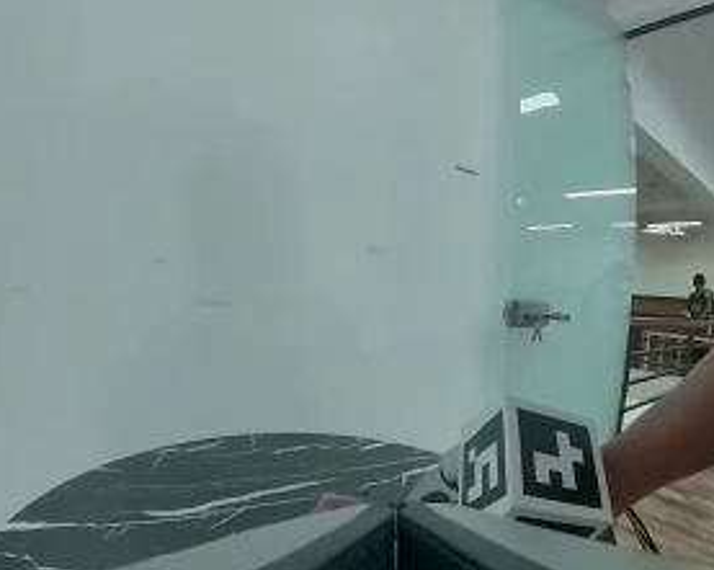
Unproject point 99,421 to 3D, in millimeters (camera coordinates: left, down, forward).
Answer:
(508, 256, 666)

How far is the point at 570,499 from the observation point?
0.512 ft

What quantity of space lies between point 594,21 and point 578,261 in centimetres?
108.9

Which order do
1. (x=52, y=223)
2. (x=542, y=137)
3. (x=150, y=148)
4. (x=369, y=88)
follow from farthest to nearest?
(x=542, y=137)
(x=369, y=88)
(x=150, y=148)
(x=52, y=223)

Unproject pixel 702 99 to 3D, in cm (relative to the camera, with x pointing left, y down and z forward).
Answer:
(-250.2, -144.8, 213.6)

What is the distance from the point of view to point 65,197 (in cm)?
65.2

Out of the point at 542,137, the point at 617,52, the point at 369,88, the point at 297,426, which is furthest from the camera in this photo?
the point at 617,52

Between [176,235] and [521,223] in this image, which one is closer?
[176,235]

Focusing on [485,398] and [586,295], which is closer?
[485,398]

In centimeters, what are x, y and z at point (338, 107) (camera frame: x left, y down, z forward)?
(4.7, -42.5, 89.8)

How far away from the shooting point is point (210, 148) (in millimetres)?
774

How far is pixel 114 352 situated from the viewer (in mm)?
690

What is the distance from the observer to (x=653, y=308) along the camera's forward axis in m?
3.568

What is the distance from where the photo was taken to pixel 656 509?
5.085ft

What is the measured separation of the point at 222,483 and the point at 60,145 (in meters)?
0.685

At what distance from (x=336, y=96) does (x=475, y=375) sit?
0.841 meters

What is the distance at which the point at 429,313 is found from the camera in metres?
1.013

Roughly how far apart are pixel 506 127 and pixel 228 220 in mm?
878

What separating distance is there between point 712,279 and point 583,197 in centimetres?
346.3

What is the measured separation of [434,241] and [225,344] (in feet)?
1.910

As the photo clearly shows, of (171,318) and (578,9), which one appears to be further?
(578,9)

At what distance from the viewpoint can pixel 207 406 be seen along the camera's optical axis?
764mm

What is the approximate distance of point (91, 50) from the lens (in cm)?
65.5
